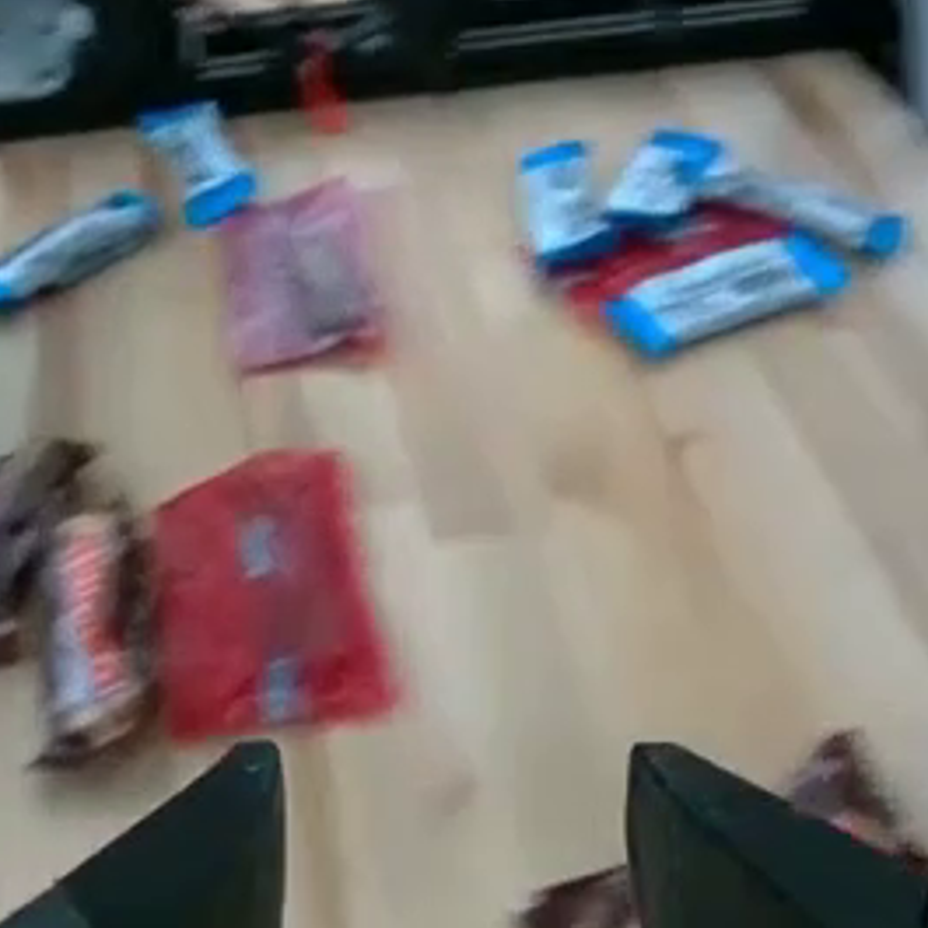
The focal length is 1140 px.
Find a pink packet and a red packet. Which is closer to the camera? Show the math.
Pink packet: pixel (295, 243), depth ≈ 46.9 cm
Red packet: pixel (271, 646), depth ≈ 32.9 cm
Depths: 32.9 < 46.9
Closer to the camera: red packet
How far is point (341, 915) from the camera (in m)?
0.28
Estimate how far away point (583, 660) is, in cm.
33.2
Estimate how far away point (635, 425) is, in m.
0.40
